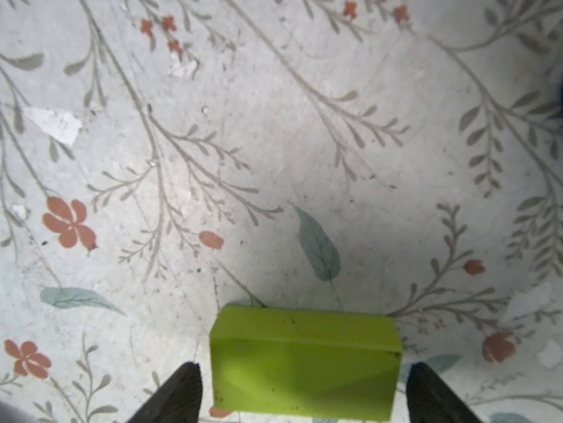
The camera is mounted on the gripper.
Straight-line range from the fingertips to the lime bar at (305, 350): 1.3 centimeters.
